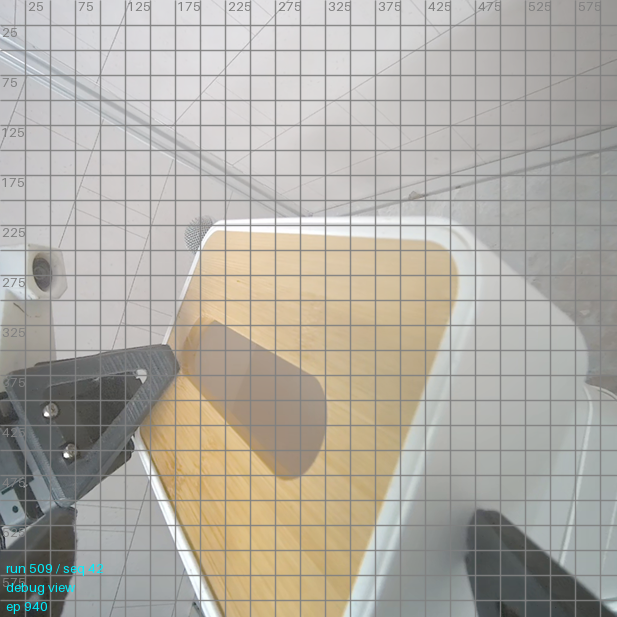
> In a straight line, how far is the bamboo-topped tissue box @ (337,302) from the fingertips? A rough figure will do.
0.06 m
